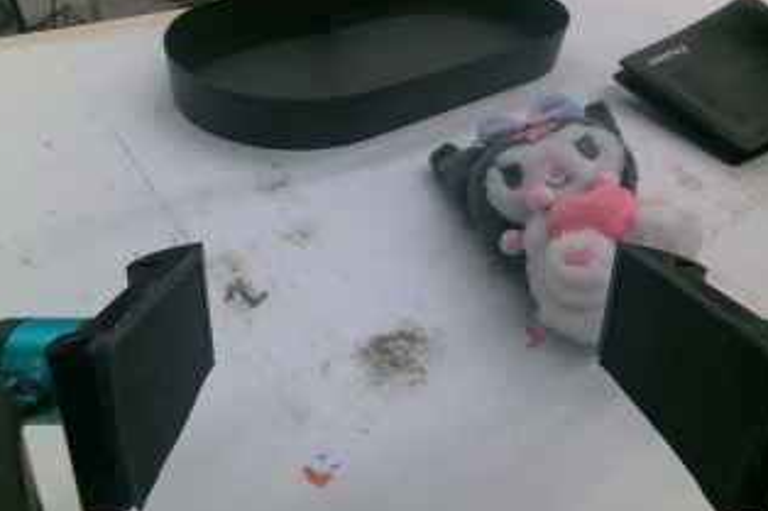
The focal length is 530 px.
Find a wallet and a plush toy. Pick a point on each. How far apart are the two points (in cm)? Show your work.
Wallet: at (742, 86), depth: about 32.7 cm
Plush toy: at (544, 177), depth: about 20.3 cm
Offset across the image: about 18.5 cm
Depth offset = 32.7 - 20.3 = 12.4 cm
Distance = sqrt(offset across the image^2 + depth offset^2) = sqrt(18.5^2 + 12.4^2) = 22.3 cm
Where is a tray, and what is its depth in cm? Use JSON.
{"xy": [314, 64], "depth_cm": 35.9}
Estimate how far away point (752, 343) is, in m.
0.069
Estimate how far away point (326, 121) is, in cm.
27.8
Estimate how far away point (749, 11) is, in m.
0.358
